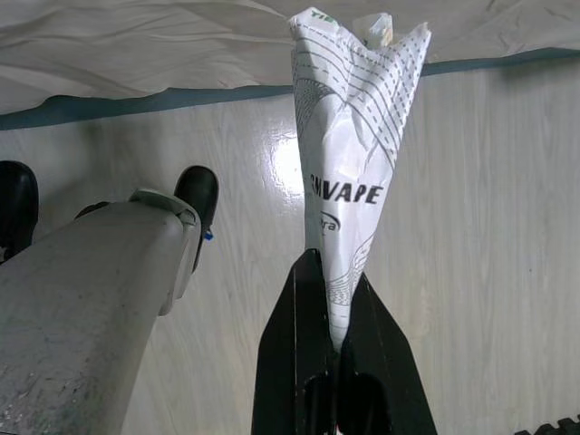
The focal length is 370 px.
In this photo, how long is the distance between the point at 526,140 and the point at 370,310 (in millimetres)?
840

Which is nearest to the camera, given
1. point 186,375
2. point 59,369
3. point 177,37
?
point 59,369

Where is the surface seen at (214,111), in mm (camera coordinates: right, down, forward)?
(-122, -174, 627)

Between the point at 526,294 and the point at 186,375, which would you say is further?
the point at 526,294

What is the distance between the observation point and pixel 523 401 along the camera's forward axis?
0.910m

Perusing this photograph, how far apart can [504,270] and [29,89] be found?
91.8 cm

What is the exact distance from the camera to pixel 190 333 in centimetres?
69.4

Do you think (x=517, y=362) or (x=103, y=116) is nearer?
(x=103, y=116)

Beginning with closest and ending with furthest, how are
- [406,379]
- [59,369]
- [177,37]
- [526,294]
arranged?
[406,379]
[59,369]
[177,37]
[526,294]

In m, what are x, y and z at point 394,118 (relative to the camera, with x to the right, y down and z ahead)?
(0.021, -0.018, 0.069)

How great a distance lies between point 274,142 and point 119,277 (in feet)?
1.701

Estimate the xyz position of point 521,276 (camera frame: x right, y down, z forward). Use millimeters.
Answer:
(548, 147, 842)

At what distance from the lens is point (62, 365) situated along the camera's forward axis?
0.110m

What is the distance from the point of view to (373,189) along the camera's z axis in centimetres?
6.7

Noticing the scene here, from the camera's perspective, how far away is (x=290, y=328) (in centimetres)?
7.2

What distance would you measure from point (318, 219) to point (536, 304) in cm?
101.6

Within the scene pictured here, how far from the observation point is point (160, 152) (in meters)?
0.630

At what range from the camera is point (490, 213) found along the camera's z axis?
788 mm

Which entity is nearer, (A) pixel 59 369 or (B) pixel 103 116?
(A) pixel 59 369

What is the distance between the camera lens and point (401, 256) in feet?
2.485

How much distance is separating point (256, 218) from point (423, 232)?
35.0cm

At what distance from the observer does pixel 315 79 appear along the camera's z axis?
69 mm

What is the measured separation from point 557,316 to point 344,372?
1069mm
